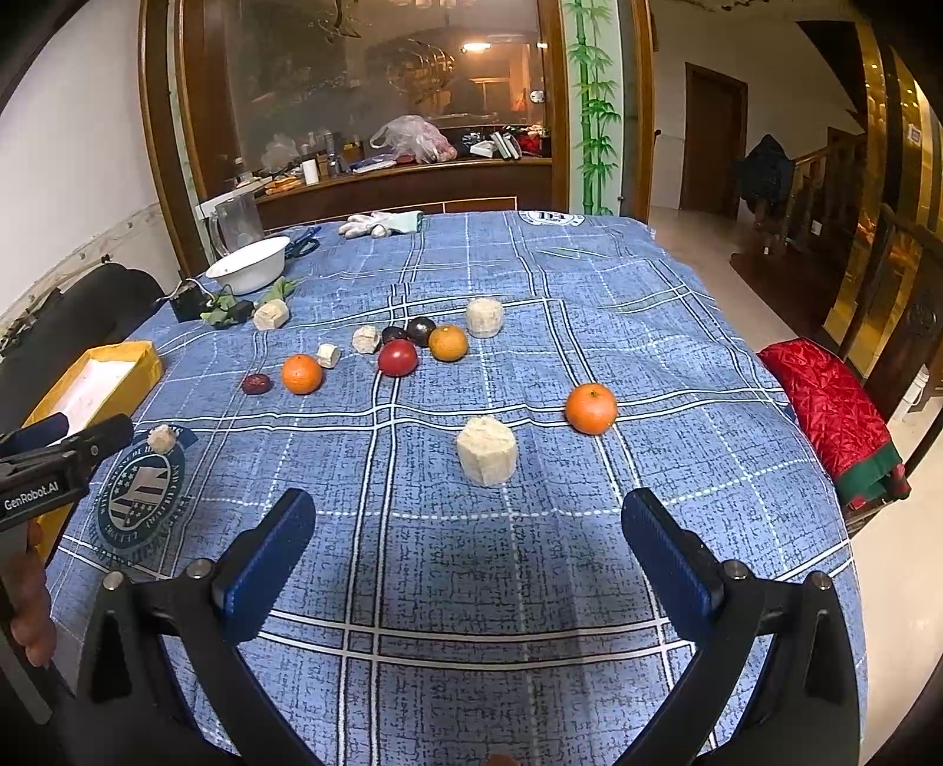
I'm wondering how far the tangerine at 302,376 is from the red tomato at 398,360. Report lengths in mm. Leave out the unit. 81
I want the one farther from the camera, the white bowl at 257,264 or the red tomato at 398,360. white bowl
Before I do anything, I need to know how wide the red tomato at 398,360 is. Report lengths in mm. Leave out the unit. 32
